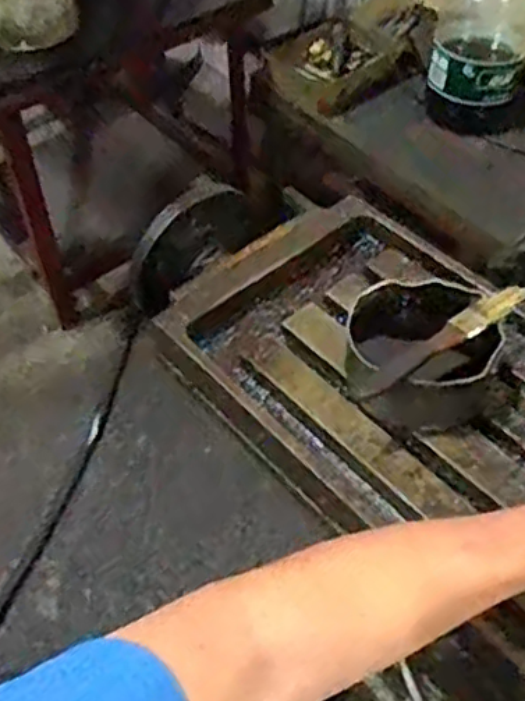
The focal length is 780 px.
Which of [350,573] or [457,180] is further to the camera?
[457,180]

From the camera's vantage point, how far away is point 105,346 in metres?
1.759

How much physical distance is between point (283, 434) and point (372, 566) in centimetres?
20.3

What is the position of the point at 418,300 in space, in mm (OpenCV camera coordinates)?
(123, -41, 612)

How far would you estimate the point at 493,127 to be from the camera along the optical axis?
5.023 ft

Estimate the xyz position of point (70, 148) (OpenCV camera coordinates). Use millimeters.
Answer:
(-466, -492, 1850)

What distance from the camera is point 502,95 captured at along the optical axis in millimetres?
1473

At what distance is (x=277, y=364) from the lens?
24.31 inches

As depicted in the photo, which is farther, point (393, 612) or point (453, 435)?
point (453, 435)

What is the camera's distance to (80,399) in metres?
1.722

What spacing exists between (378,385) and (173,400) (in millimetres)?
1113

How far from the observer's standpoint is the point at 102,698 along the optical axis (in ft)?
0.914

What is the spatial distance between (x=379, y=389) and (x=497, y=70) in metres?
1.085

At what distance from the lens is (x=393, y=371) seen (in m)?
0.531

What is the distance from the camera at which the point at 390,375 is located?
20.89 inches

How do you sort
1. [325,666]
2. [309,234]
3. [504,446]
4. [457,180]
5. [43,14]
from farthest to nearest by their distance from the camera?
1. [457,180]
2. [43,14]
3. [309,234]
4. [504,446]
5. [325,666]

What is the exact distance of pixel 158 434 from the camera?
1584mm

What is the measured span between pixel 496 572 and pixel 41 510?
1243 mm

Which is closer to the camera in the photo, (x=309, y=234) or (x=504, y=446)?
(x=504, y=446)

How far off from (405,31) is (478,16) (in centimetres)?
34.5

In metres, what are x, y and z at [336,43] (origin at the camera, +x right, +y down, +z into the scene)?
(0.154, -0.643, 1.584)

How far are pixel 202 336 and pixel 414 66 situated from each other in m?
1.123

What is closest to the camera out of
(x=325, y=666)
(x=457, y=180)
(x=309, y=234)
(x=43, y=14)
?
(x=325, y=666)
